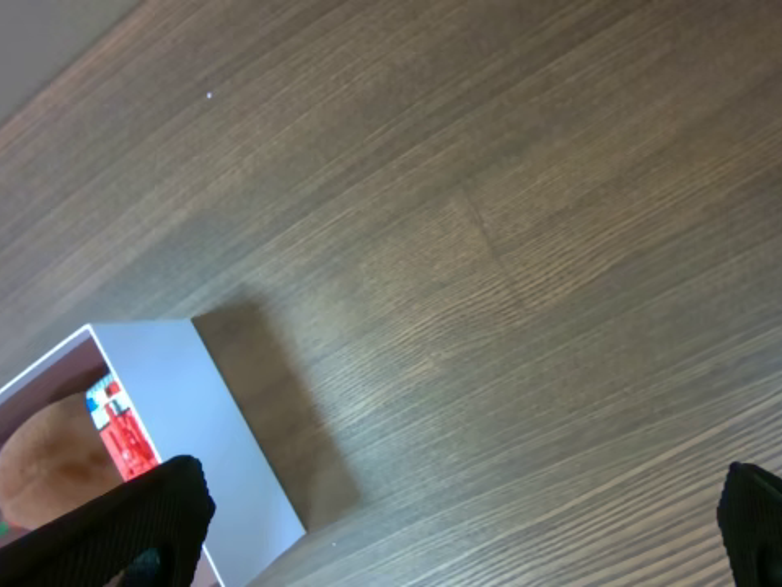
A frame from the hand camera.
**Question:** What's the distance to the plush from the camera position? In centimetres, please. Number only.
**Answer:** 34.3

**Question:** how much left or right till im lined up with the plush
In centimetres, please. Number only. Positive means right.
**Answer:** -26.8

